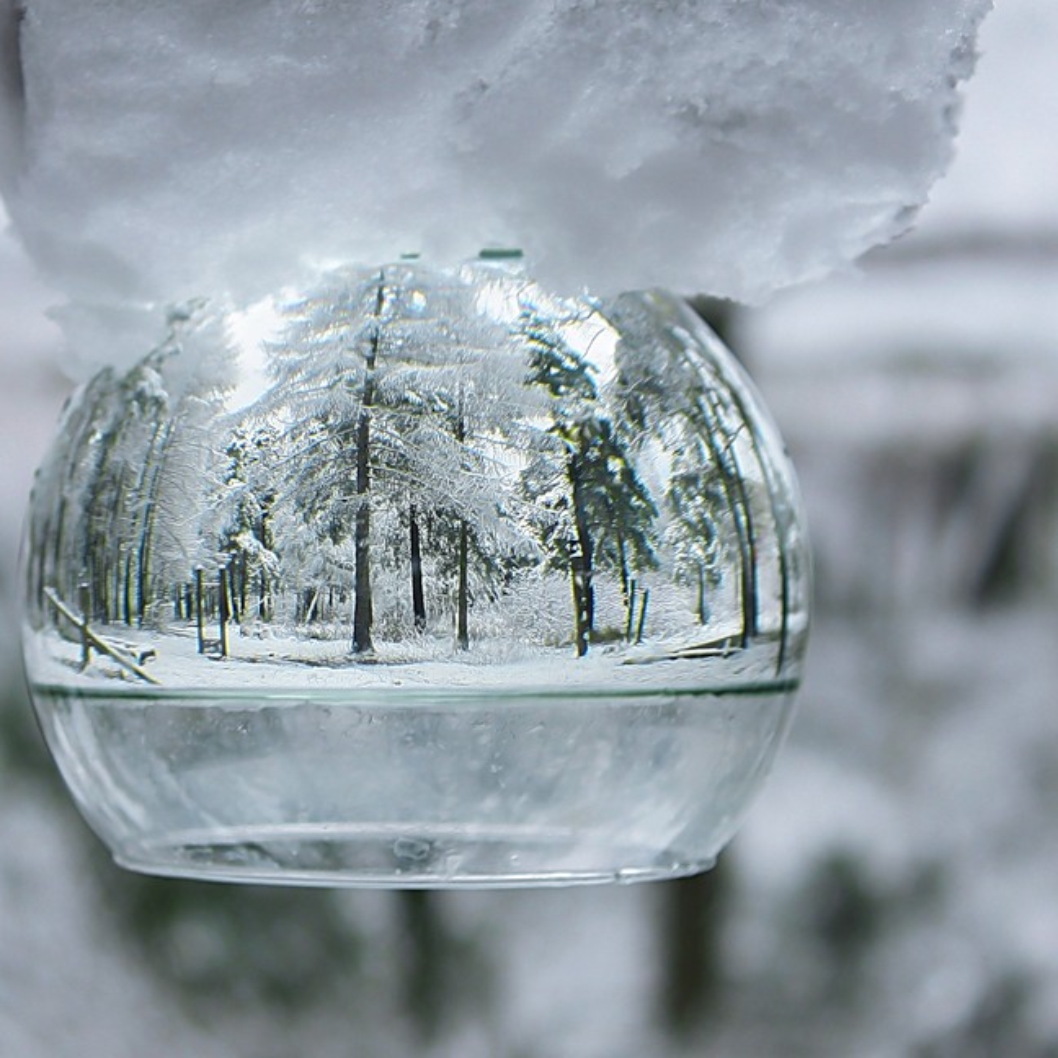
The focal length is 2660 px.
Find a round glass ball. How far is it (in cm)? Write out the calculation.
Position in the image: (415, 588)
Edges: (30, 608), (807, 569)
Size in the image = √((807 − 30)² + (608 − 569)²) = 778 px
Real size ≈ 9.8 cm
Distance = focal length × real size ÷ size in the image = 2660 × 9.8 ÷ 778 = 33.5 cm
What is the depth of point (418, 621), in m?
0.323
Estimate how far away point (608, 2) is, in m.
0.322
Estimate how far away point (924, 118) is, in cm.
33.7
